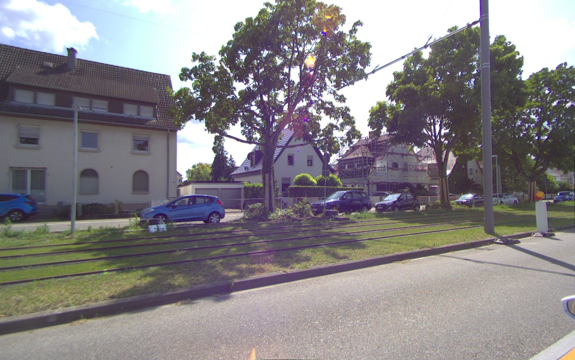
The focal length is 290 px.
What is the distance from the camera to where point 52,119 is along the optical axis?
2036cm

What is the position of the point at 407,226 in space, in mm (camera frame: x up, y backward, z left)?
(-1773, -12321, -4908)

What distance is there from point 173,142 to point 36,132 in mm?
8772

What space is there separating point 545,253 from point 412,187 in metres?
34.9

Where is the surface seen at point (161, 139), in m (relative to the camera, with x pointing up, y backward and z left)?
(3.32, -23.97, 10.44)

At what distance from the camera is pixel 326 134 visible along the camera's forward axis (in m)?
19.9

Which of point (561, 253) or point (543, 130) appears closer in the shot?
point (561, 253)

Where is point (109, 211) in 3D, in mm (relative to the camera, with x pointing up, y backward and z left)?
(-1838, -19037, 11659)

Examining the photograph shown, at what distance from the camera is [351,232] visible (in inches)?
425

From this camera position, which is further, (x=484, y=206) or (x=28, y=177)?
(x=28, y=177)

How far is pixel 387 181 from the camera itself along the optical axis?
40.1 meters

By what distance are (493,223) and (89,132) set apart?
1163 inches

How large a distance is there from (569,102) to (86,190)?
147ft

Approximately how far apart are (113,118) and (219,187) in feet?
35.1

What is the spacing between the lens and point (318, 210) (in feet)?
56.8

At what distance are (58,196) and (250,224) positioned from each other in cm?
1595

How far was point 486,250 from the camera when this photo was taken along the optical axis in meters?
7.52

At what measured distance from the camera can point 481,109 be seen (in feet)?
34.8

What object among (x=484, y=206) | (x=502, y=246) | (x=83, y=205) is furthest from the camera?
(x=83, y=205)

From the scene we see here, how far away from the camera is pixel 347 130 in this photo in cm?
1857

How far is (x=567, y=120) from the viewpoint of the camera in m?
30.3

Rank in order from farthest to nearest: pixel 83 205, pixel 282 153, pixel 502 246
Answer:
pixel 282 153 → pixel 83 205 → pixel 502 246

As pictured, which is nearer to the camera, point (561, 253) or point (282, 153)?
point (561, 253)
